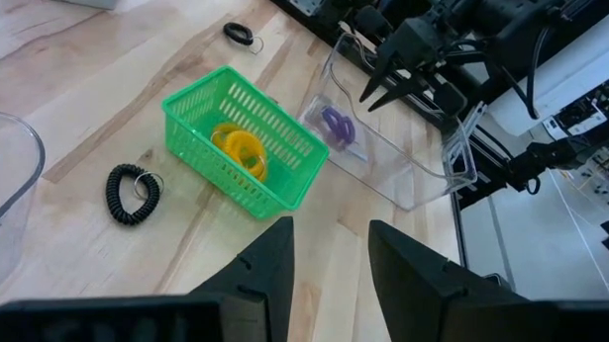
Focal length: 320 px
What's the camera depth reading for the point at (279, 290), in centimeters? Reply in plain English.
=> It's 7.5 cm away.
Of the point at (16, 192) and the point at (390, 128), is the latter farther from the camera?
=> yes
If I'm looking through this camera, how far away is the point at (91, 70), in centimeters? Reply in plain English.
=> It's 33.0 cm away.
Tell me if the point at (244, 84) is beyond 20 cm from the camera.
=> yes
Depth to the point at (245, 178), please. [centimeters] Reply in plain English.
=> Estimated at 30.1 cm.
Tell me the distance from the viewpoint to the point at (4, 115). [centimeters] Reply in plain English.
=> Estimated at 25.4 cm.
